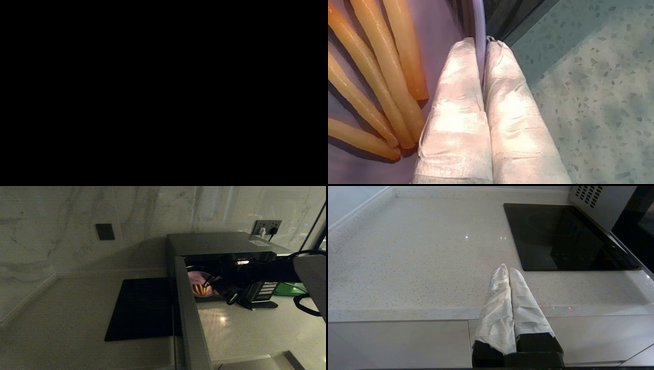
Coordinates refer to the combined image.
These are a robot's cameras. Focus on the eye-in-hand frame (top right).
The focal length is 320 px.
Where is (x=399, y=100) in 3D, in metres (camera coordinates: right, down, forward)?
(-0.045, 0.004, 0.154)

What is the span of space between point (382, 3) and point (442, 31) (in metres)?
0.04

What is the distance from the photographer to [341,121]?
0.18 metres

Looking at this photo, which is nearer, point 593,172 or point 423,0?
point 423,0

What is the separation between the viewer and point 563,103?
19.3 cm

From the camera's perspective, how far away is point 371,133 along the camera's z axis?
176 mm

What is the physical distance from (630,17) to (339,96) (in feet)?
0.54

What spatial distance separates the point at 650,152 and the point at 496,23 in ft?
0.35

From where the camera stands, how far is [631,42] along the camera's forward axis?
0.570 feet

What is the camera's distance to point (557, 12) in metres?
0.18

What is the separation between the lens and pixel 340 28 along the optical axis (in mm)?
157

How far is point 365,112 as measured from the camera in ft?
0.54

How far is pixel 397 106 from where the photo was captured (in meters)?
0.16

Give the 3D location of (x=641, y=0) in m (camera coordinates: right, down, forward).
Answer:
(0.074, -0.046, 0.168)

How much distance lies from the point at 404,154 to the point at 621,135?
118 mm

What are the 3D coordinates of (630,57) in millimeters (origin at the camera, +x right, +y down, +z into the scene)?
(71, -18, 175)

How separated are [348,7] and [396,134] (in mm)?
73

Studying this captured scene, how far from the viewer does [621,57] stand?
0.18m

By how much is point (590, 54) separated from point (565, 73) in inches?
0.66

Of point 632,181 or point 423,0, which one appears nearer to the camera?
point 423,0
